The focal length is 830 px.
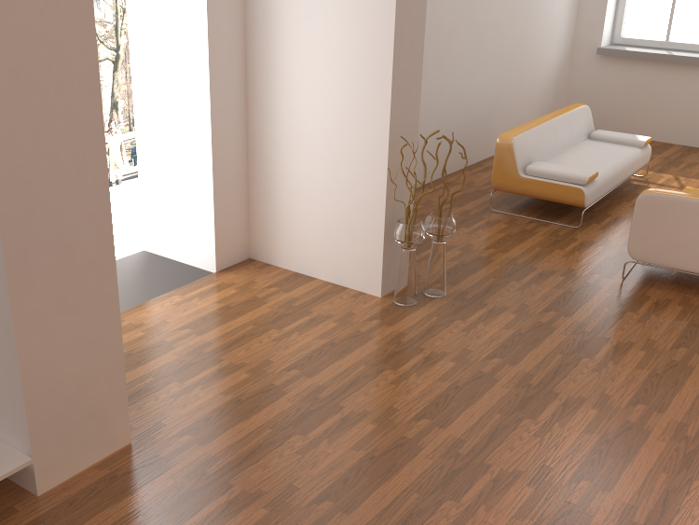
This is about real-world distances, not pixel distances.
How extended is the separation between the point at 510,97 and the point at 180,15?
15.6 feet

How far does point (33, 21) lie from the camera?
2855 millimetres

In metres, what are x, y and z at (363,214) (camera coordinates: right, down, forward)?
(0.08, -0.31, 5.24)

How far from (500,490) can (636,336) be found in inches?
73.7

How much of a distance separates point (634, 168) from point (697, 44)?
9.37 feet

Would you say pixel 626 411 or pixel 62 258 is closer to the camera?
pixel 62 258

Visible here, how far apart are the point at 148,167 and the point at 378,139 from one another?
1.74 meters

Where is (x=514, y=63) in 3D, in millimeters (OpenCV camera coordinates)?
(1761, -2112, 8914)

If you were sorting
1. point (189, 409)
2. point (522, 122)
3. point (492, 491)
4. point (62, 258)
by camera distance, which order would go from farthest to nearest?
point (522, 122), point (189, 409), point (492, 491), point (62, 258)

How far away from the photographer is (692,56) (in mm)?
9386

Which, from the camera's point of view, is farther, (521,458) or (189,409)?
(189,409)

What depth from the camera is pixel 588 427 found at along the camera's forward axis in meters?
3.98

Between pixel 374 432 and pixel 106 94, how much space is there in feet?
15.1

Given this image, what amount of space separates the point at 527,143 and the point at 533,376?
3162mm

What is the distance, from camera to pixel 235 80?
5.39 m

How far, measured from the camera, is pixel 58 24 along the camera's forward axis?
2939 millimetres

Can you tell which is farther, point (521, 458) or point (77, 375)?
point (521, 458)

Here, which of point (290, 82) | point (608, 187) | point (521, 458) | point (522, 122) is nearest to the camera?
point (521, 458)

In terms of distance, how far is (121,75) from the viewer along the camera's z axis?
23.9 feet

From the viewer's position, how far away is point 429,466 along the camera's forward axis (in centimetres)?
363

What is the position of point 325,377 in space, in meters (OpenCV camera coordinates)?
(-0.13, 0.61, 4.35)

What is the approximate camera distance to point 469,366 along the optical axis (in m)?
4.52

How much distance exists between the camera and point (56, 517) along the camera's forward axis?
3228mm
